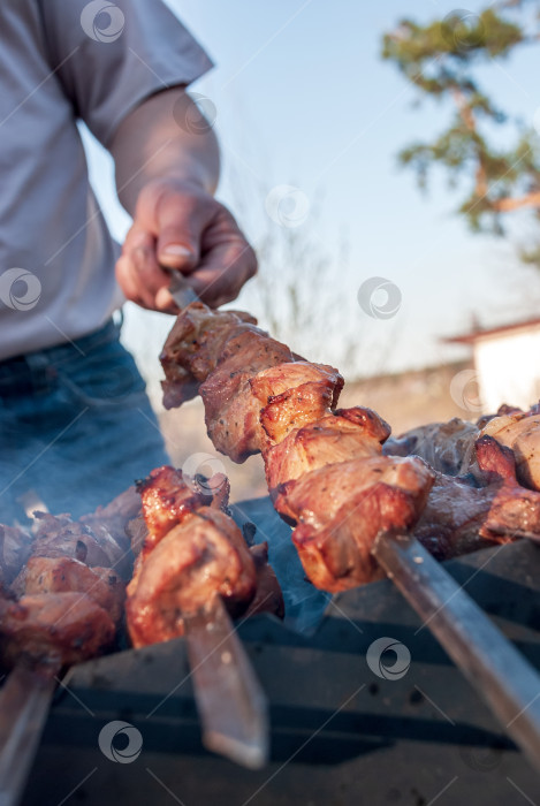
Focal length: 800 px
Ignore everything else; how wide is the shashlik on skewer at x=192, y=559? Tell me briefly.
Around 5.5 cm, I'd say.
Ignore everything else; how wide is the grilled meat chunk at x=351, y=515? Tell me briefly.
Around 5.3 cm, I'd say.
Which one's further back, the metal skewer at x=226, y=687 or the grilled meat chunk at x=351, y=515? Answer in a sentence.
The more distant is the grilled meat chunk.
